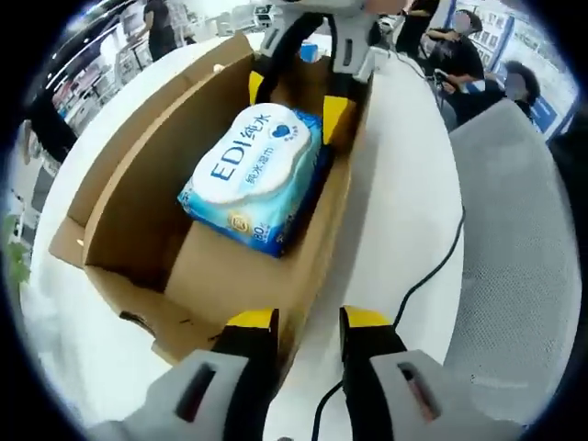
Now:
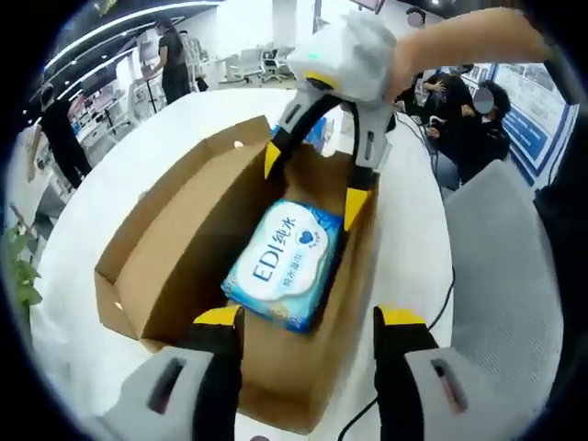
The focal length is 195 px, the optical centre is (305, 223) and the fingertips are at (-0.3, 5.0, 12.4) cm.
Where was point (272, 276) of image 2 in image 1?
[234, 173]
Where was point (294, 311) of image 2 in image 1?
[260, 219]
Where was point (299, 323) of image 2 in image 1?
[266, 237]
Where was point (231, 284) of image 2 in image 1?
[189, 192]
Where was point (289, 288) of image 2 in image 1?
[254, 186]
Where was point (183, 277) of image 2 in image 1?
[139, 194]
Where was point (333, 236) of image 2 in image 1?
[317, 135]
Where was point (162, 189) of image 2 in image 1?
[136, 122]
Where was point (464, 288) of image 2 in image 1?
[475, 229]
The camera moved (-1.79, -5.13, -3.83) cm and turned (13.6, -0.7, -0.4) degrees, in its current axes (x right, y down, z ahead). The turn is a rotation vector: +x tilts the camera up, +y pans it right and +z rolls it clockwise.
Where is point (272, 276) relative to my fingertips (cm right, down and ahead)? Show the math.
Same point in image 1: (234, 173)
Lens distortion: too large to triangulate
Depth ≈ 16.9 cm
Right of the camera ≈ -2.9 cm
Down from the camera ≈ 4.8 cm
Offset = (right, down, depth) - fingertips = (-2.9, 4.8, 16.9) - (-0.3, 5.0, 12.4) = (-2.6, -0.2, 4.5) cm
Would the fingertips close on that exact spot? no
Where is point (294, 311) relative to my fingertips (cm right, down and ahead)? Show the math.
Same point in image 1: (260, 219)
Lens distortion: too large to triangulate
Depth ≈ 15.6 cm
Right of the camera ≈ -0.9 cm
Down from the camera ≈ 7.7 cm
Offset = (right, down, depth) - fingertips = (-0.9, 7.7, 15.6) - (-0.3, 5.0, 12.4) = (-0.6, 2.7, 3.2) cm
Would the fingertips close on that exact spot? no
